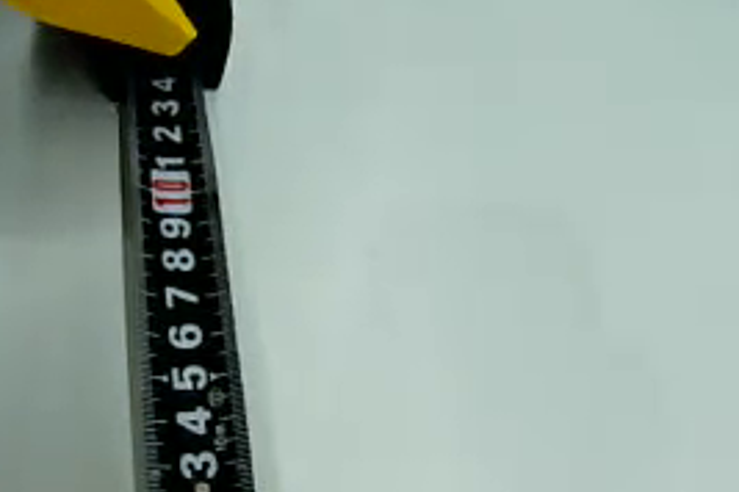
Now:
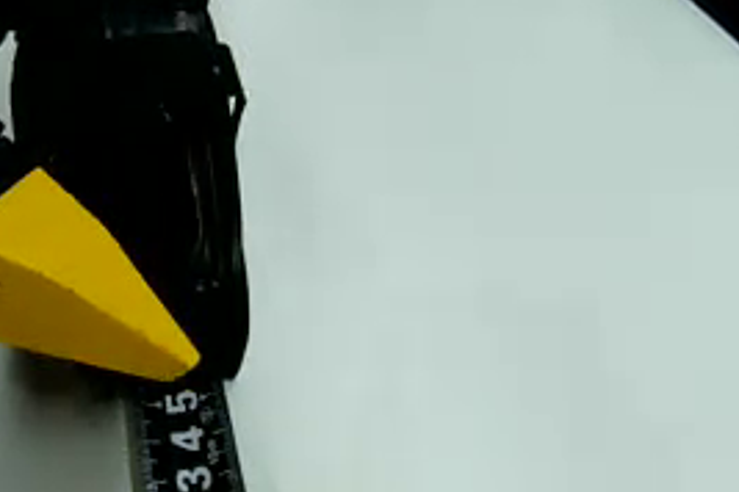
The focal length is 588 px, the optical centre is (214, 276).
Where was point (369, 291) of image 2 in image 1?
[343, 53]
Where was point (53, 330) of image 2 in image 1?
[87, 6]
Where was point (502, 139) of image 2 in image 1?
out of view
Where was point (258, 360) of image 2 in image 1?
[246, 95]
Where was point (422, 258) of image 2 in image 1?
[391, 35]
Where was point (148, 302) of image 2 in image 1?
out of view
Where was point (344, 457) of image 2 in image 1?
[315, 169]
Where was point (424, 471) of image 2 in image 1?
[385, 188]
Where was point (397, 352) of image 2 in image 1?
[364, 98]
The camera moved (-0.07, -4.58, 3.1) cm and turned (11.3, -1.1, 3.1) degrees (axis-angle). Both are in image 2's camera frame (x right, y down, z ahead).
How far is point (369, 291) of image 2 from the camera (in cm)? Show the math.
In image 1: (343, 53)
Lens distortion: too large to triangulate
Depth by eye ~ 17.0 cm
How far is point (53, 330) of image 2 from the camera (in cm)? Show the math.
In image 1: (87, 6)
Lens distortion: too large to triangulate
Depth by eye ~ 10.9 cm
